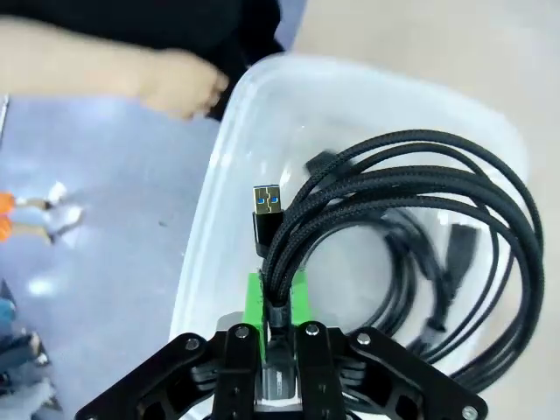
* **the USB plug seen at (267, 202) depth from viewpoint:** 146 mm
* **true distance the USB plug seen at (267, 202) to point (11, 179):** 2663 mm
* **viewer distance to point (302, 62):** 198 mm
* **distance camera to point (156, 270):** 1438 mm
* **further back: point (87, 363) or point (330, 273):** Point (87, 363)
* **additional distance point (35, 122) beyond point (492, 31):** 1438 mm
